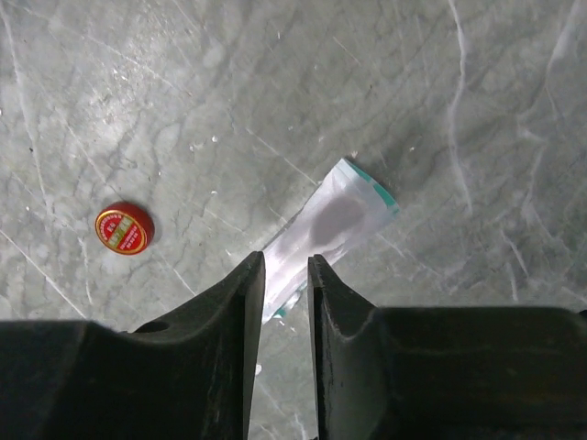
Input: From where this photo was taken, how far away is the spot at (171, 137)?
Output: 14.9 cm
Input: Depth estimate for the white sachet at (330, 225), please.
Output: 15.6 cm
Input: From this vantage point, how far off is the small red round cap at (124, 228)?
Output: 16.6 cm
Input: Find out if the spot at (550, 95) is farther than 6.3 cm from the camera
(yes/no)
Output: Yes
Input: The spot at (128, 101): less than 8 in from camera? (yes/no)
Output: Yes
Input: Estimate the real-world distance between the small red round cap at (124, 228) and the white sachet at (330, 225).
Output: 9.5 cm
